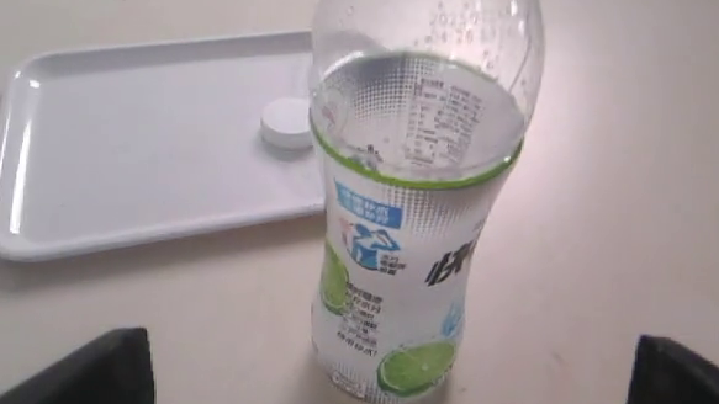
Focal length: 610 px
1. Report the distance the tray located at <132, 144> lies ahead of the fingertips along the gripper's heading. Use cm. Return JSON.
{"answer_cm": 28.3}
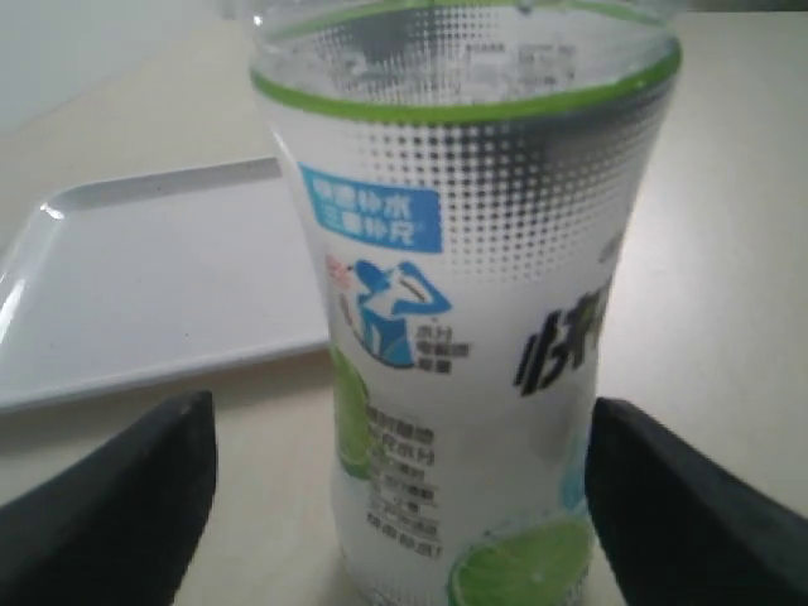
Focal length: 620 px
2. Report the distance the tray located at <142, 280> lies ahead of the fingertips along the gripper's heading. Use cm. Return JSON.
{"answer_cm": 16.9}
